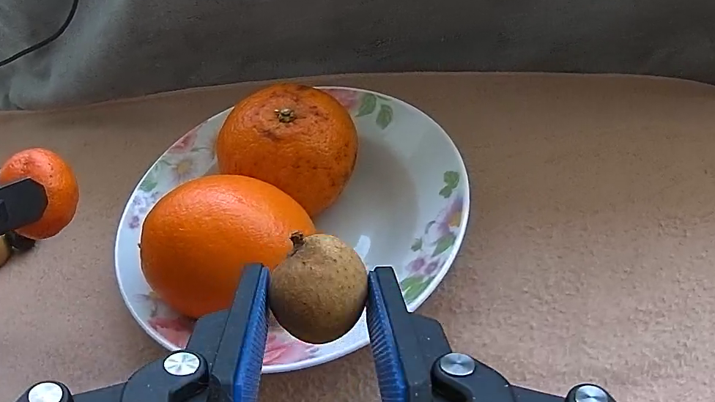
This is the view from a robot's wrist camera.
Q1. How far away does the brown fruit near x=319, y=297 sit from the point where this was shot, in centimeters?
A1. Approximately 10.9 centimeters.

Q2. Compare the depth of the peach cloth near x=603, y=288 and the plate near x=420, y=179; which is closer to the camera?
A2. The peach cloth.

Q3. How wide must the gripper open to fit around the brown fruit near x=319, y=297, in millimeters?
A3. Approximately 25 millimeters.

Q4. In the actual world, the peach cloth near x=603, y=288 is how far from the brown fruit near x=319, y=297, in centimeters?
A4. Approximately 14.8 centimeters.

